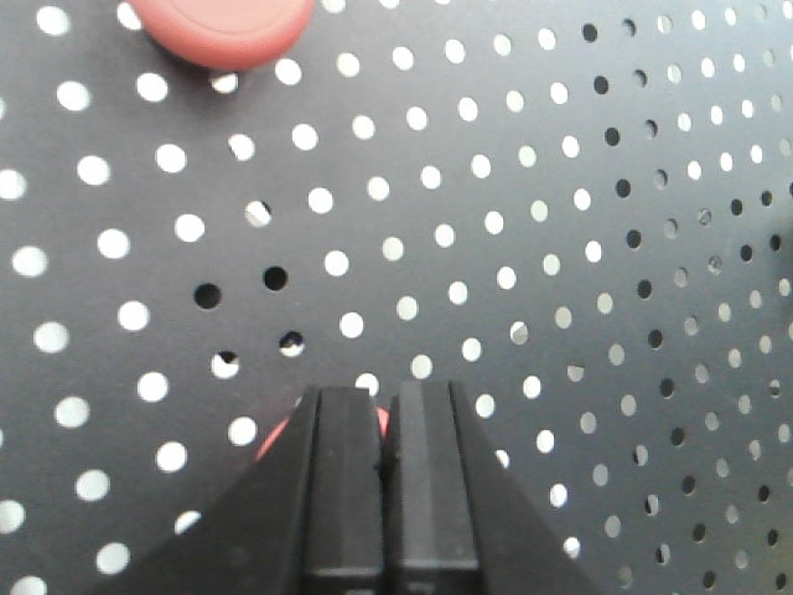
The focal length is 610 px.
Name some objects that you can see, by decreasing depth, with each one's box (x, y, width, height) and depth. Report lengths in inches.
black perforated metal panel: [0, 0, 793, 595]; 7.4 in
red round knob: [130, 0, 183, 71]; 5.0 in

